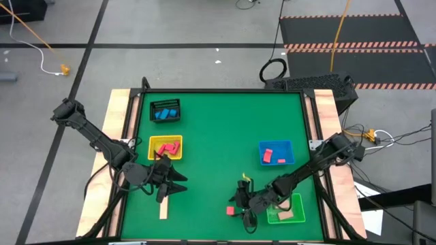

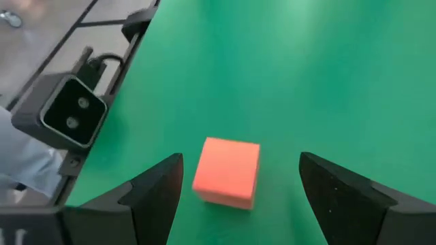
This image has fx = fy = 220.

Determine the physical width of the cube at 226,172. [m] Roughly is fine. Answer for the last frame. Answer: 0.03 m
